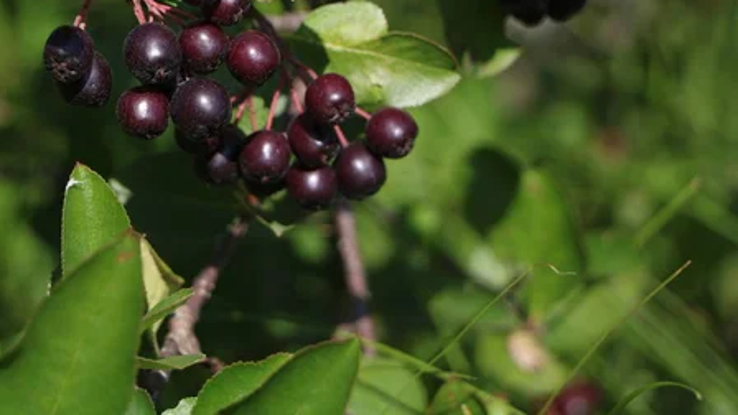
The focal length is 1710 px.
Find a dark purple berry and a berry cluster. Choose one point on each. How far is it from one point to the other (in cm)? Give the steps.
Dark purple berry: at (200, 109), depth ≈ 26.7 cm
Berry cluster: at (213, 106), depth ≈ 26.7 cm
Difference in the image plane ≈ 0.2 cm
Depth difference = 26.7 − 26.7 = 0.0 cm
Total distance = √(difference in the image plane² + depth difference²) = √(0.2² + 0.0²) = 0.2 cm
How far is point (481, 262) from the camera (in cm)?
42.4
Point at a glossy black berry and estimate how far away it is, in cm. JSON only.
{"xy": [152, 55], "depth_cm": 26.3}
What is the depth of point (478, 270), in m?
0.42
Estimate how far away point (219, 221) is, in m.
0.33
